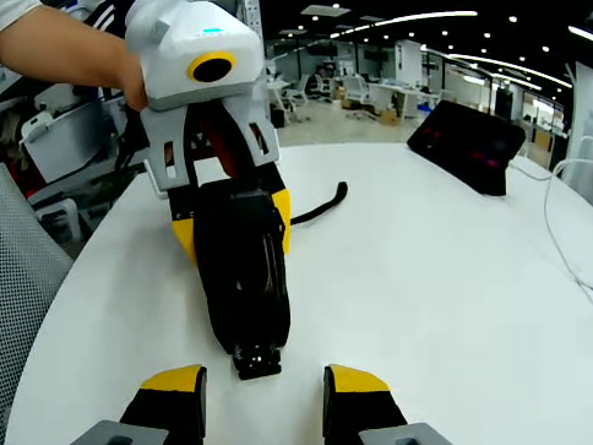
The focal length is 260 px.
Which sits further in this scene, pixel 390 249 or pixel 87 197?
pixel 87 197

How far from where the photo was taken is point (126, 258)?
22.6 cm

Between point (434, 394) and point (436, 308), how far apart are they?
0.069m

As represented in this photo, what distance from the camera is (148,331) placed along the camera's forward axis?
154 mm

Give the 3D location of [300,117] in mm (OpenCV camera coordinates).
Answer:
(97, -1642, 3817)

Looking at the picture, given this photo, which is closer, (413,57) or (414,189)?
(414,189)

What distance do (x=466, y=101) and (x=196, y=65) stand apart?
18.221 ft

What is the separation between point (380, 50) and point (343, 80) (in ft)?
4.905

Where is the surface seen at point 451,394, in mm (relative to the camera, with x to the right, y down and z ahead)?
(97, 99, 110)

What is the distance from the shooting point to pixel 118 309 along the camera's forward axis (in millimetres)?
169

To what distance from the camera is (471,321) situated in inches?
5.98

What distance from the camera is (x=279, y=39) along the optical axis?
4.487m

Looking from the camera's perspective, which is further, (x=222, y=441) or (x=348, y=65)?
(x=348, y=65)

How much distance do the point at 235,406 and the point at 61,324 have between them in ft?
0.582

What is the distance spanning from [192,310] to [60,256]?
0.203 meters

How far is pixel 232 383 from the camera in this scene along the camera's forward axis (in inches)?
4.99

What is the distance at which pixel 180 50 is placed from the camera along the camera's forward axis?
0.335 ft

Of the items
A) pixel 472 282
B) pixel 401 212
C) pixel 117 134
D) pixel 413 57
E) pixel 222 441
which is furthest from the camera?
pixel 413 57

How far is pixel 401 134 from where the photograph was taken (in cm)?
310.6

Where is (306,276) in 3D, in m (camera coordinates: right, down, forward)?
(0.009, 0.043, 0.203)

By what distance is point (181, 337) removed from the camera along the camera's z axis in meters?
0.153

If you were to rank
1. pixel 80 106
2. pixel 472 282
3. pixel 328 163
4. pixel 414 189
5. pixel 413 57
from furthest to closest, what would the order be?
1. pixel 413 57
2. pixel 80 106
3. pixel 328 163
4. pixel 414 189
5. pixel 472 282

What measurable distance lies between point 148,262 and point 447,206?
0.350 m
